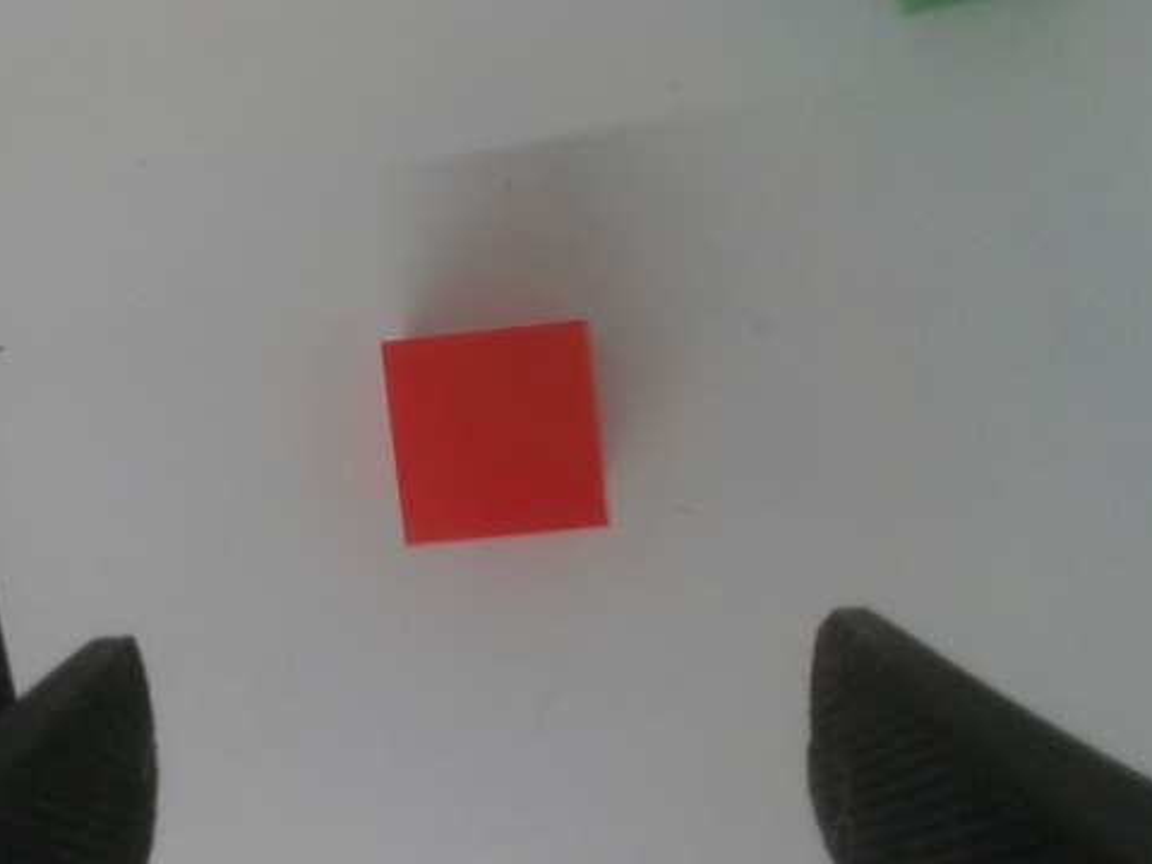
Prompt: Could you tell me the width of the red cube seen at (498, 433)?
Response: About 0.049 m.

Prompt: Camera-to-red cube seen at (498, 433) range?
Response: It's roughly 0.253 m from the lens.

